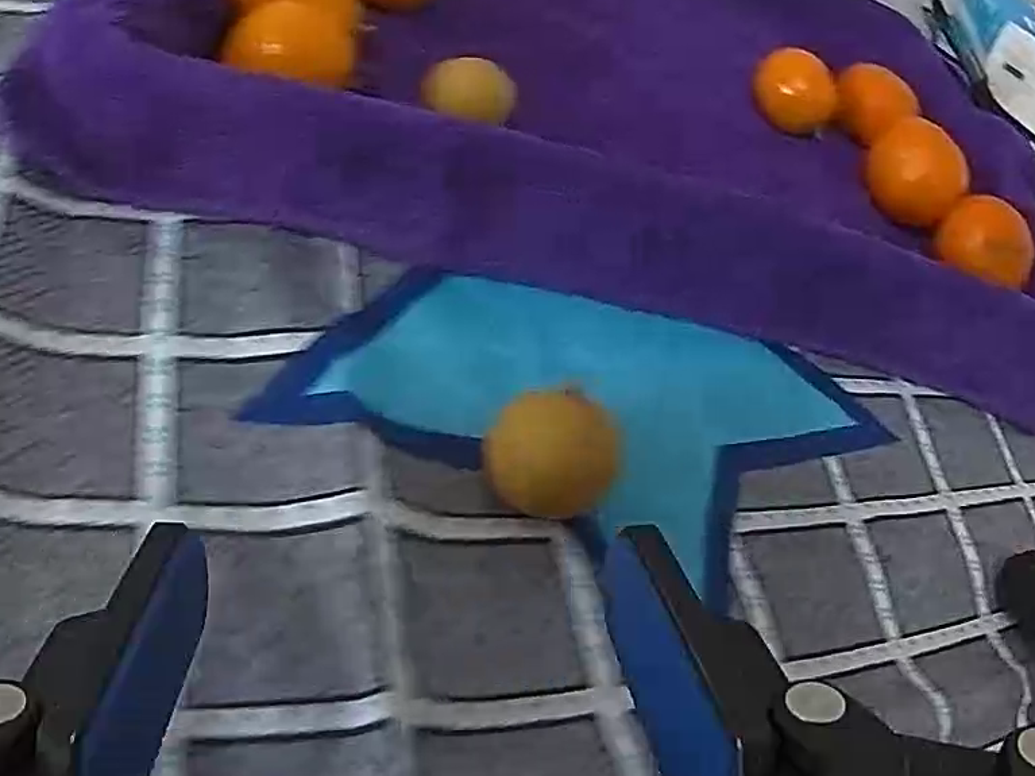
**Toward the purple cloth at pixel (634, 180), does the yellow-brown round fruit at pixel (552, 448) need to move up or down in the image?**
Up

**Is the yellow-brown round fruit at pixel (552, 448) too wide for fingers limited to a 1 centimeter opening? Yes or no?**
Yes

